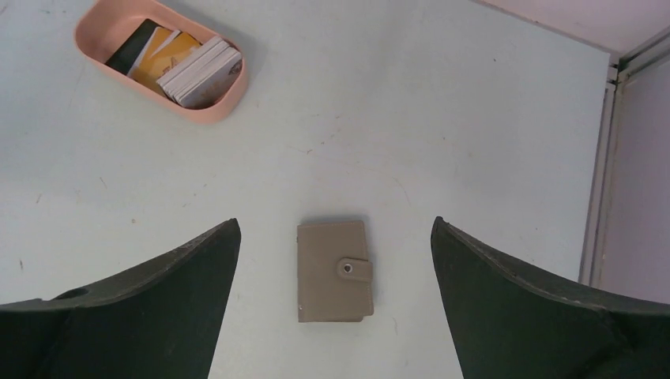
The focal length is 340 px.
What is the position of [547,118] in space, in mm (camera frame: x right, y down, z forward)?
(292, -99, 470)

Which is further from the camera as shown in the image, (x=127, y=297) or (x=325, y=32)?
(x=325, y=32)

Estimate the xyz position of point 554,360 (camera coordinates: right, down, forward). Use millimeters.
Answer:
(42, 34, 66)

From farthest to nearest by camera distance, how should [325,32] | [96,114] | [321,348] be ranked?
1. [325,32]
2. [96,114]
3. [321,348]

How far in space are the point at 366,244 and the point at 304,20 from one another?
0.313 m

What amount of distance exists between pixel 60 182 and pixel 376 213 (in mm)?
361

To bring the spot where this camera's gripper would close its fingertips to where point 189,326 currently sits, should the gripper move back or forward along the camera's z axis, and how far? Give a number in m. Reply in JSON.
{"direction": "back", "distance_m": 0.051}

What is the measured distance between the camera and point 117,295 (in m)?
0.072

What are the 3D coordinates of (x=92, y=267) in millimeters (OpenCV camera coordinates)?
(-264, 83, 361)

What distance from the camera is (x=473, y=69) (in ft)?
1.561

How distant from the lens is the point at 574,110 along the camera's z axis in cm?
47.8

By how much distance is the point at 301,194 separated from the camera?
40.6cm

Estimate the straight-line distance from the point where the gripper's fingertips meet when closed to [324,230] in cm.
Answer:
23.5

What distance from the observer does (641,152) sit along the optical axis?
456 millimetres

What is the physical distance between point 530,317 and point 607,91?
1.915 ft

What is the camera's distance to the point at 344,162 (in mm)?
422

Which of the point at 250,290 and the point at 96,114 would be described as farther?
the point at 96,114

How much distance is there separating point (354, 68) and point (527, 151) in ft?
0.846

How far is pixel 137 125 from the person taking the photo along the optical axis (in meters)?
0.403

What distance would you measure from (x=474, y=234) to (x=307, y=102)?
0.266 meters

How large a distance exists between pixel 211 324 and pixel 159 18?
44.1 cm

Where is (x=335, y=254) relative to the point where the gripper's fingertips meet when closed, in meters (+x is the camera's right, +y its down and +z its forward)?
(-0.001, 0.055, 0.227)

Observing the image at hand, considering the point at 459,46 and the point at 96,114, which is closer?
the point at 96,114

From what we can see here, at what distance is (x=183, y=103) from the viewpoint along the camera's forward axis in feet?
1.197

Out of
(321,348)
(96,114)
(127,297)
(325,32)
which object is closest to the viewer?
(127,297)

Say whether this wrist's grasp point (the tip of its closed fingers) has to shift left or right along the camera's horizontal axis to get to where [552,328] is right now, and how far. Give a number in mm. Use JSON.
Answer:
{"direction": "right", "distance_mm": 44}

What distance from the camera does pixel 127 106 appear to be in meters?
0.407
